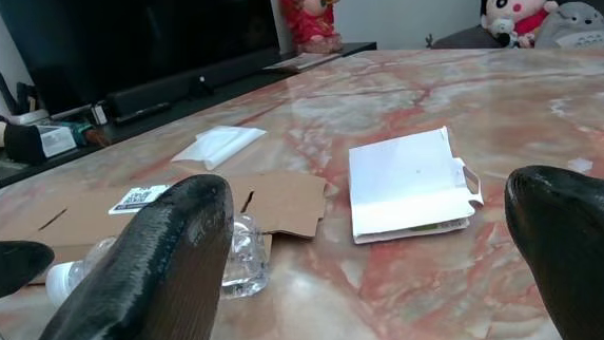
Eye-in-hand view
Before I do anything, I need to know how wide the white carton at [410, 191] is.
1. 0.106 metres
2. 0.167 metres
1. 0.106 metres
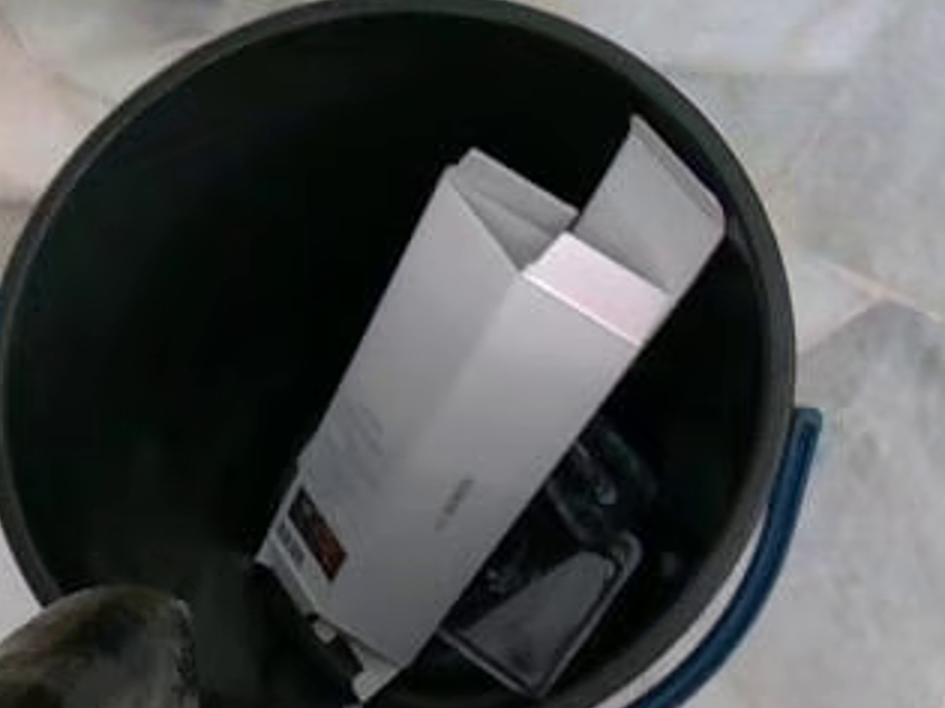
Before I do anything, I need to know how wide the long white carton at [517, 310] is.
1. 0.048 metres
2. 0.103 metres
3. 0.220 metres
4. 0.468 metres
2. 0.103 metres
